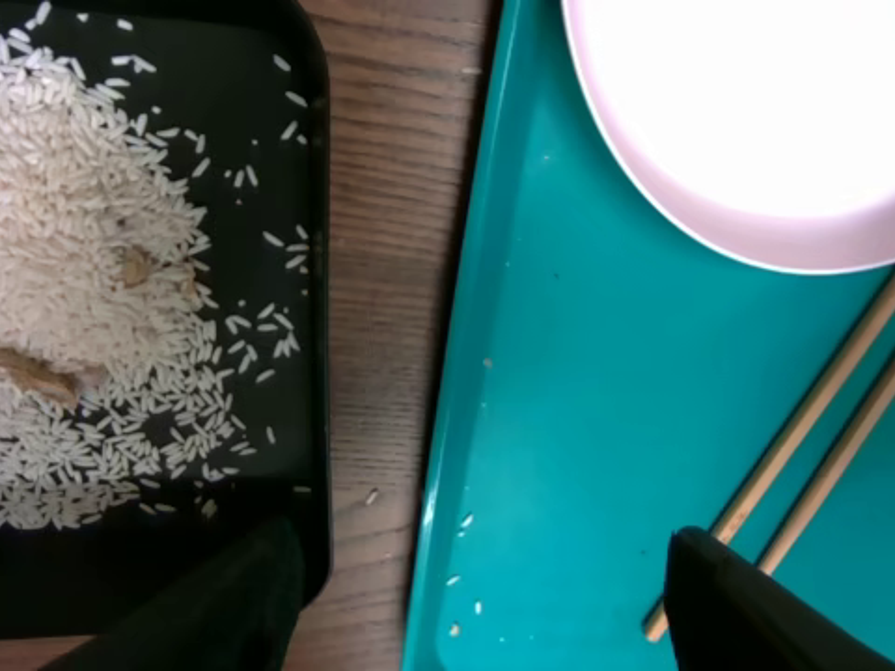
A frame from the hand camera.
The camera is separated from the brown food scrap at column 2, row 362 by 18 cm.
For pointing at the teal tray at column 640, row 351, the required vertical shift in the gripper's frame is down.
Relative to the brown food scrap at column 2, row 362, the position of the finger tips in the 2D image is lower.
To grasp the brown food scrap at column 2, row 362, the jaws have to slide left.
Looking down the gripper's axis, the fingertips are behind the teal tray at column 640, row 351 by 13 cm.
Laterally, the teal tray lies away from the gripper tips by 6 cm to the right.
